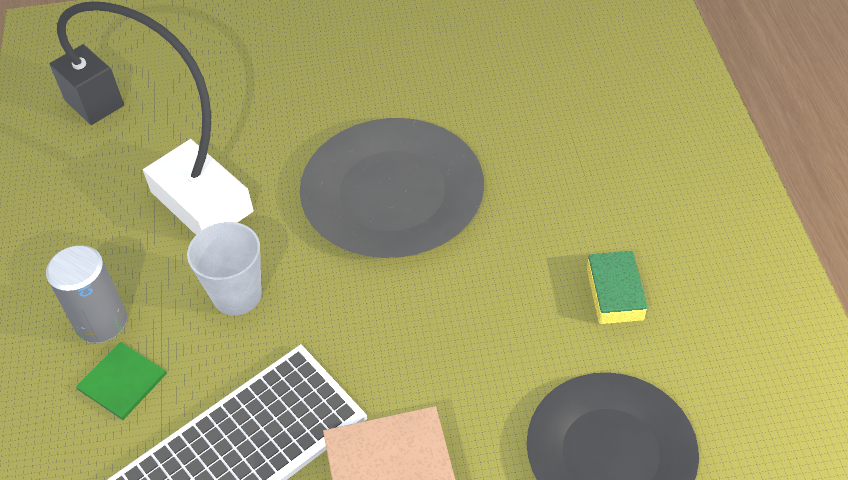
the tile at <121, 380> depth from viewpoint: 1.28 m
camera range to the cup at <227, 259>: 1.35 m
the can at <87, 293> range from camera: 1.24 m
